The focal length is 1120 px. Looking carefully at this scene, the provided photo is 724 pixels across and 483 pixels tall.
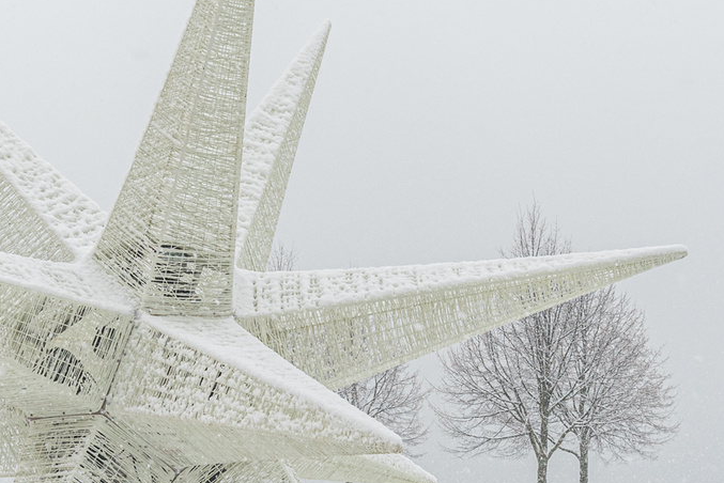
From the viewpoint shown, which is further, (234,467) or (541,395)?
(541,395)

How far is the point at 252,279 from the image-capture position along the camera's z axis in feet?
20.8

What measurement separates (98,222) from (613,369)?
59.1 ft

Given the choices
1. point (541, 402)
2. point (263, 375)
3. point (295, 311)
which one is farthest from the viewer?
point (541, 402)

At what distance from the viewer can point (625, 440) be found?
23.2m

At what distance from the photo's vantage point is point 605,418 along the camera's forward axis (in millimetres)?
22944

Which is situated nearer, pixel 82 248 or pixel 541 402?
pixel 82 248

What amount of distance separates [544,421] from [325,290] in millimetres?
17490

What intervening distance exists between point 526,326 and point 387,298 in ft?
59.4

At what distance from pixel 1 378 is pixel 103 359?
52cm

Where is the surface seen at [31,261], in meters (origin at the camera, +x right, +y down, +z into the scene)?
(-1.66, 0.10, 5.69)

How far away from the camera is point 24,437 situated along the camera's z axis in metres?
6.07

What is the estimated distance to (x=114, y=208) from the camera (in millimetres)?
5716

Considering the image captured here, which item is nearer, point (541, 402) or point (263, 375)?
point (263, 375)

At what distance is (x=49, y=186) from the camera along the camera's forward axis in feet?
22.2

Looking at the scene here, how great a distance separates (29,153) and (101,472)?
2.13 meters

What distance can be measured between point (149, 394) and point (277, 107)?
8.63 feet

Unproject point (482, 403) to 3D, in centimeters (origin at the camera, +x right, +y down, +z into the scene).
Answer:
(254, 341, 2340)

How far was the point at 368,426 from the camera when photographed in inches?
175

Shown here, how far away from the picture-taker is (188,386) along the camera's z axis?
517 cm

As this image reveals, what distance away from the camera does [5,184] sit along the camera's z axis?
6.58 metres

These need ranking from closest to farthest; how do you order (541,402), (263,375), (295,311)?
(263,375), (295,311), (541,402)

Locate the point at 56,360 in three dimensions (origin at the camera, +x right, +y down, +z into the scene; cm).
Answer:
(-151, 59, 552)
